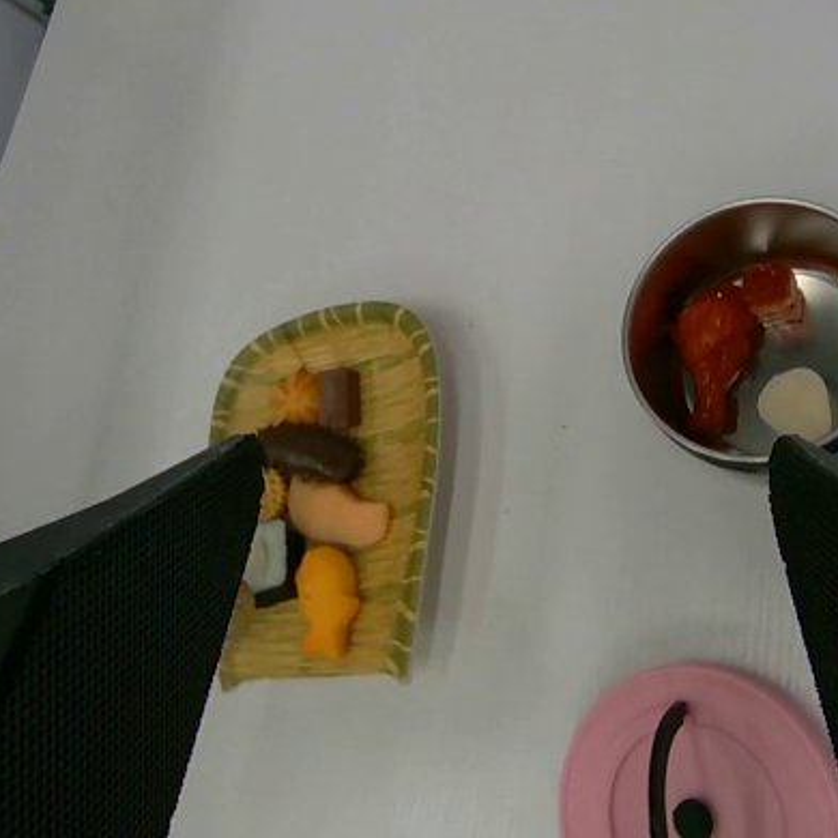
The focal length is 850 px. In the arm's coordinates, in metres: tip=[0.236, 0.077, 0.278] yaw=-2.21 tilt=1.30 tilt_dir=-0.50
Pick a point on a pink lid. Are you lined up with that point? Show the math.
Pink lid: at (748, 753)
Going straight down, the gripper lands at: (791, 583)
Gap right in the picture ≈ -0.022 m
Gap up in the picture ≈ -0.069 m
Picture right, in the arm's axes = (cos(yaw), sin(yaw)) = (cos(-2.21), sin(-2.21)) = (-0.597, -0.803)
Picture up, in the arm's axes = (-sin(yaw), cos(yaw)) = (0.803, -0.597)
Move = gap right × picture right + gap up × picture up = -0.022 × (-0.597, -0.803) + (-0.069) × (0.803, -0.597) = (-0.042, 0.059) m
New position = tip + move = (0.236, 0.077) + (-0.042, 0.059) = (0.194, 0.136) m
Length of the move = √((-0.042)² + 0.059²) = 0.072 m
Lined up (within 0.02 m)? 0.072 ≥ 0.02, so no
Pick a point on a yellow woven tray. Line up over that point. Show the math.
Yellow woven tray: at (374, 338)
Going straight down, the gripper lands at: (791, 583)
Gap right in the picture ≈ -0.220 m
Gap up in the picture ≈ 0.147 m
Picture right, in the arm's axes = (cos(yaw), sin(yaw)) = (cos(-2.21), sin(-2.21)) = (-0.597, -0.803)
Picture up, in the arm's axes = (-sin(yaw), cos(yaw)) = (0.803, -0.597)
Move = gap right × picture right + gap up × picture up = -0.220 × (-0.597, -0.803) + 0.147 × (0.803, -0.597) = (0.249, 0.089) m
New position = tip + move = (0.236, 0.077) + (0.249, 0.089) = (0.485, 0.166) m
Length of the move = √(0.249² + 0.089²) = 0.264 m
Lined up before moving (within 0.02 m)? 0.264 ≥ 0.02, so no
